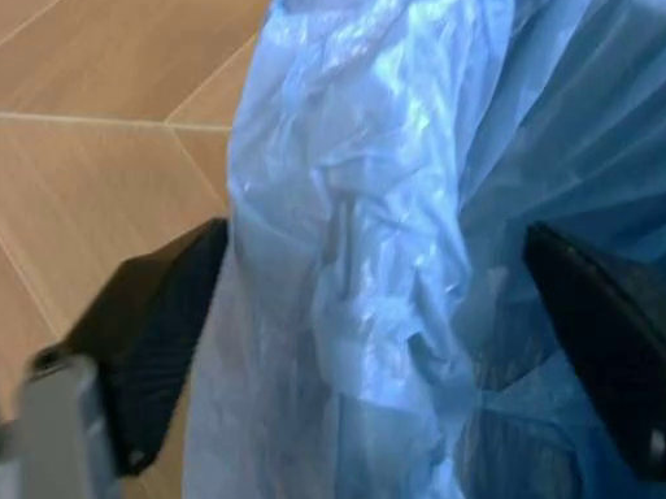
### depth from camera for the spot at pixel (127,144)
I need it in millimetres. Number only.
369

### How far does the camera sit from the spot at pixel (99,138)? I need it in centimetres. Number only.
36.9

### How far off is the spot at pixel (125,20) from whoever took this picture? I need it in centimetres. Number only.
39.6

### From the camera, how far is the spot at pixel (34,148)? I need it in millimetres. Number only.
364

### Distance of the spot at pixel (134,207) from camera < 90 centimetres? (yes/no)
Yes.

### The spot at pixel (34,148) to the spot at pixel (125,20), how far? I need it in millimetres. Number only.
118

